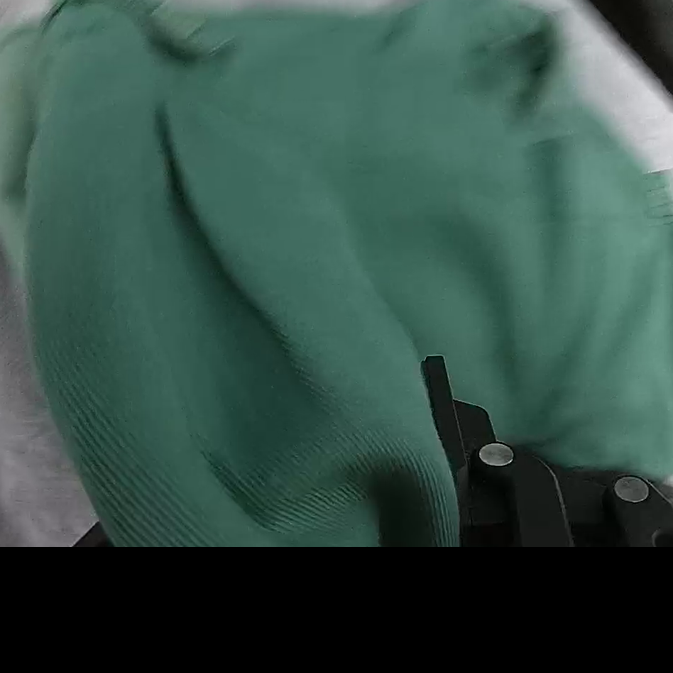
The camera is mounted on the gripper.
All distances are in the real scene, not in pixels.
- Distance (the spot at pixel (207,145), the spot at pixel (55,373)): 84 mm
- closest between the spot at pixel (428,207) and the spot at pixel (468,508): The spot at pixel (468,508)
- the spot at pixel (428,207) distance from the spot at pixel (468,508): 131 mm
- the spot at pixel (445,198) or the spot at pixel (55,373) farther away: The spot at pixel (445,198)
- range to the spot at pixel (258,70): 154 mm
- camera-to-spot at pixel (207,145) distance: 129 mm
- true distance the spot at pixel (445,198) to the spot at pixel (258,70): 95 mm
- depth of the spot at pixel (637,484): 64 mm
